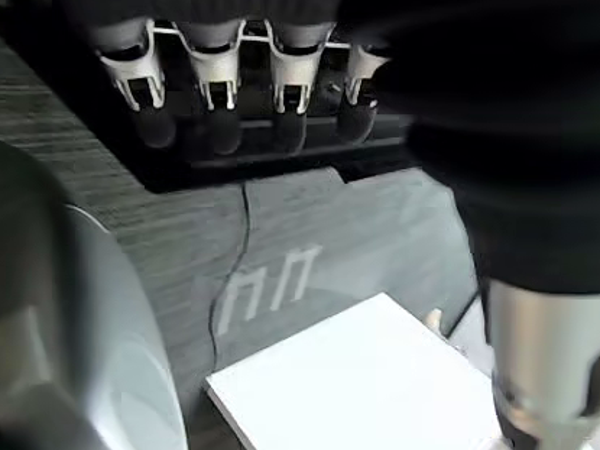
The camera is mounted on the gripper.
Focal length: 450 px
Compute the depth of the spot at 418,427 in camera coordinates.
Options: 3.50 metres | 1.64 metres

1.64 metres

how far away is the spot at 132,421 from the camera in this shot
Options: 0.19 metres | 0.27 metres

0.19 metres

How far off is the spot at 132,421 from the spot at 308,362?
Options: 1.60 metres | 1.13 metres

1.60 metres

